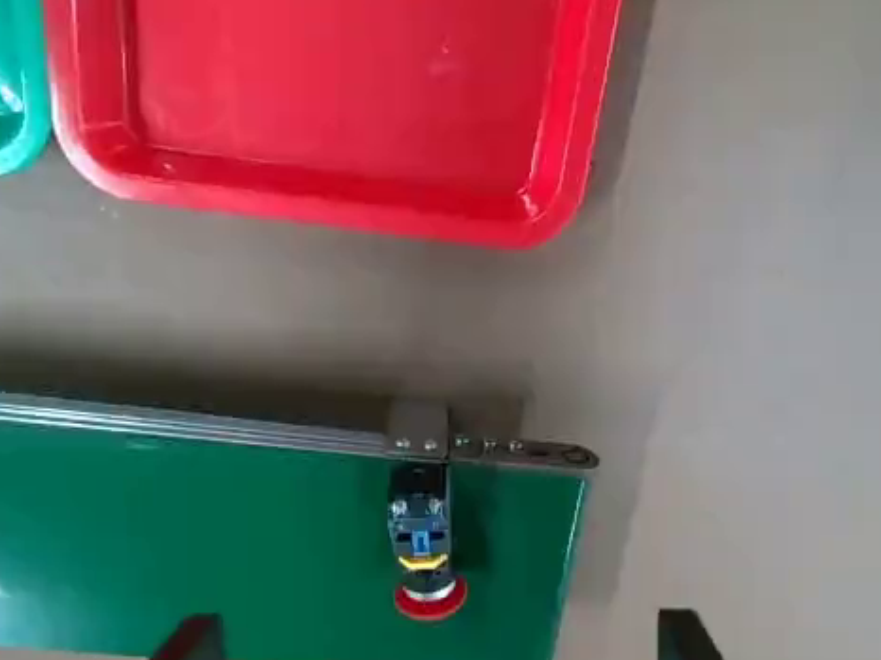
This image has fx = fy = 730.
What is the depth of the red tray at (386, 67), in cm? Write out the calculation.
True size ≈ 26.3 cm
Edge pixels: (51, 74), (604, 74)
Size in the image = 604 - 51 = 553 px
Distance = focal length · true size / size in the image = 730 · 26.3 / 553 = 34.7 cm
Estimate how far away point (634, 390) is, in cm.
45.0
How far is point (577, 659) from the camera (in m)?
0.53
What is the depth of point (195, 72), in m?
0.37
